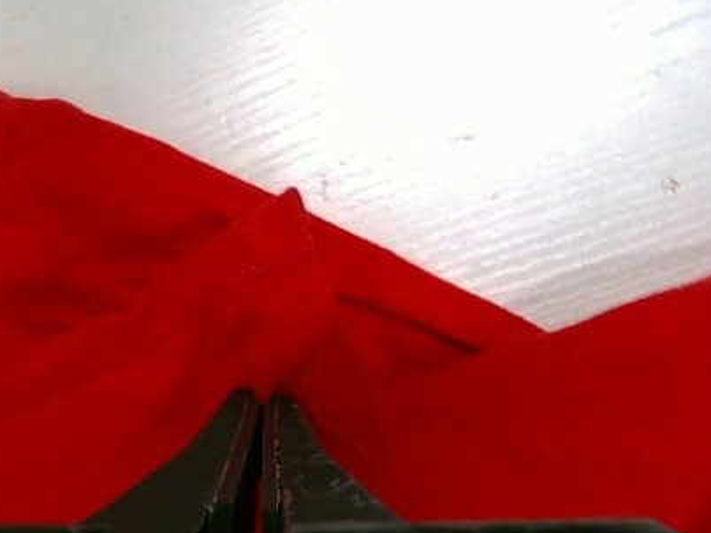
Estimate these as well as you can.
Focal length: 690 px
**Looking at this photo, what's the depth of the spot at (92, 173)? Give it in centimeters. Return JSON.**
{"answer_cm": 14.7}

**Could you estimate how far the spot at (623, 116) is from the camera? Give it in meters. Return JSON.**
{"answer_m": 0.155}

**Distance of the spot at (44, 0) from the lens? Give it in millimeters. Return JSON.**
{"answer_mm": 158}

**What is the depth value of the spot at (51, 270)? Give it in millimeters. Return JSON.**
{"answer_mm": 149}

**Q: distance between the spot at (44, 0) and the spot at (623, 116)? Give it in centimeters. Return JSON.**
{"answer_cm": 13.1}

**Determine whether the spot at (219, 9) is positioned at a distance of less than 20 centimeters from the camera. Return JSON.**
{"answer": true}

